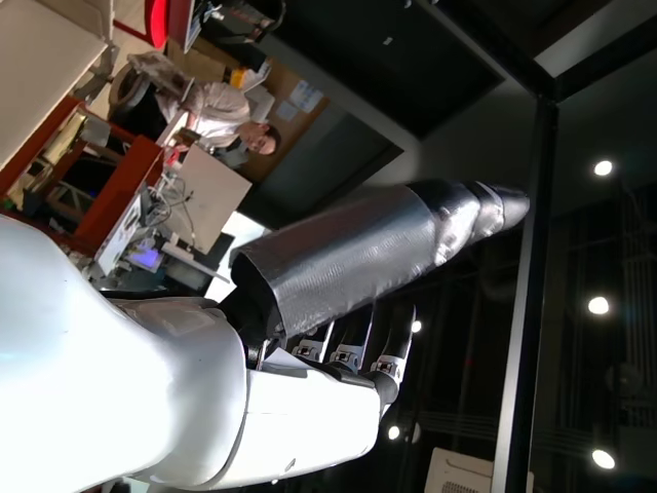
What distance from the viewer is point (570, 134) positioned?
9.705 ft

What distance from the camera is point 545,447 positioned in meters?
2.812

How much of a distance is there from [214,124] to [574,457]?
122.18 inches

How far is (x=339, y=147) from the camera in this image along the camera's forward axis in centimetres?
413.3

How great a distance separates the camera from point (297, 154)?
4435mm

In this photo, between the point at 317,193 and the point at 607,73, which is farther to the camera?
the point at 317,193

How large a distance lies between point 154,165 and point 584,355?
3.049m

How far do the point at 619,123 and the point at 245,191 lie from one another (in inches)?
103.28

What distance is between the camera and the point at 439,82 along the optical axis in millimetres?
2996

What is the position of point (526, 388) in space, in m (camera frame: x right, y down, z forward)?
(0.278, 0.201, 0.575)

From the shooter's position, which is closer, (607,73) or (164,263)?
(607,73)

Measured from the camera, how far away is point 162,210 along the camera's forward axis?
158.8 cm

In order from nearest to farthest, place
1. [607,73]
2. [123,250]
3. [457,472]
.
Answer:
[607,73], [123,250], [457,472]

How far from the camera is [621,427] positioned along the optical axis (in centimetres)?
250.4

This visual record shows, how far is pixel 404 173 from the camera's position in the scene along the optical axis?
12.453 feet

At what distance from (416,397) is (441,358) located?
0.450 m

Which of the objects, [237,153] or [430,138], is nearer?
[430,138]

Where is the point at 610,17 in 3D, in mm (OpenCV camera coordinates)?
(1612, -1338, 2321)

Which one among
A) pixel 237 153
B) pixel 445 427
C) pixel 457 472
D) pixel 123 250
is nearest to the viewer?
pixel 123 250

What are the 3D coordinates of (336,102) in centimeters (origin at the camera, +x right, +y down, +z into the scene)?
(3.4, -123.0, 338.7)

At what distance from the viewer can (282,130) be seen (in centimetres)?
424.2

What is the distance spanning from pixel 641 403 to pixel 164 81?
3.375 m

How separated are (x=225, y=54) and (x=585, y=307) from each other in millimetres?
3582
